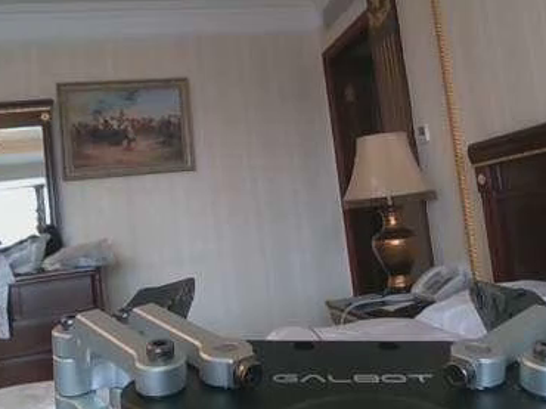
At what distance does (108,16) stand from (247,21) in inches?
35.78

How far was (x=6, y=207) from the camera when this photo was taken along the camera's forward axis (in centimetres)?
347.0

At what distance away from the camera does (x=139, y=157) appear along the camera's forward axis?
12.112ft

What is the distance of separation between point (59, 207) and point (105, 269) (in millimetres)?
465

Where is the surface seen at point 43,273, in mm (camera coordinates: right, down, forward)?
(-1184, 354, 3094)

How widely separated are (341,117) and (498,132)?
1806 millimetres

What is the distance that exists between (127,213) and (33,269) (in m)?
0.69

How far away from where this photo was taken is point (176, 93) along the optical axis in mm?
3766

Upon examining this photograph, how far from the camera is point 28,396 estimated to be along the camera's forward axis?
1.59m

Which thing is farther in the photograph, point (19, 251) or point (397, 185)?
point (19, 251)

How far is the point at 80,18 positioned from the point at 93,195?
3.725ft

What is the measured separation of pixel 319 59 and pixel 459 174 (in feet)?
6.11

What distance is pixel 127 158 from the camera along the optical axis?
367.4cm

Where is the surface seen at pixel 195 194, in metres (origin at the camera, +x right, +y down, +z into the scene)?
(-0.493, -0.071, 3.764)

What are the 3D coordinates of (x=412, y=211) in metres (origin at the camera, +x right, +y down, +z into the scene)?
(0.690, 0.035, 2.832)

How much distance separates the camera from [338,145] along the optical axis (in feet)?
12.89

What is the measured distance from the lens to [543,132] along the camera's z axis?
1.82 metres

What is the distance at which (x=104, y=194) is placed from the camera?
363.6 cm

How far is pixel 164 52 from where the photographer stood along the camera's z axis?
3.77 metres

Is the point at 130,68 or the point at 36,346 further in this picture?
the point at 130,68

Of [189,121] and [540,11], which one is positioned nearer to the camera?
[540,11]

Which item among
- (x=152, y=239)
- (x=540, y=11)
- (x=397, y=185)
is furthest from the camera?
(x=152, y=239)

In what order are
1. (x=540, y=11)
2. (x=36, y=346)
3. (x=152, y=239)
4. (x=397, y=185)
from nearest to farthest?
(x=540, y=11)
(x=397, y=185)
(x=36, y=346)
(x=152, y=239)
